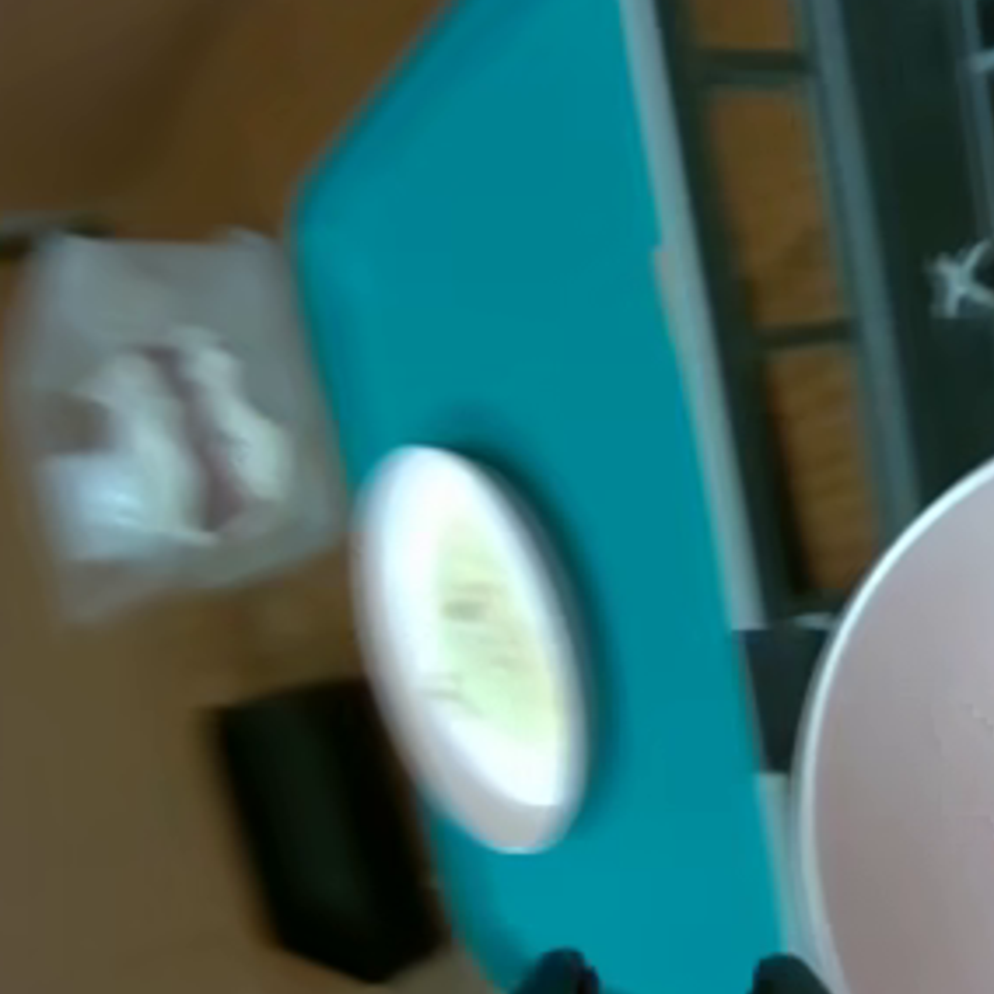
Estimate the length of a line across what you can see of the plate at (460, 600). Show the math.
True span ~ 18.5 cm
Opposite edges: (431, 450), (511, 848)
Span in pixels = sqrt((511 - 431)**2 + (848 - 450)**2) = 406 px
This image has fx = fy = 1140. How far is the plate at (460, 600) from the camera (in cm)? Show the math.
Depth = focal length * true span / span in pixels = 1140 * 18.5 / 406 = 51.9 cm
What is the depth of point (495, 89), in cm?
42.6
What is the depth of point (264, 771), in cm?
76.8
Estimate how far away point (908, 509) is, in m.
0.230
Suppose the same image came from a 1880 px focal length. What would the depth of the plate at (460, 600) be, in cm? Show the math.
Depth = focal length * true span / span in pixels = 1880 * 18.5 / 406 = 85.7 cm
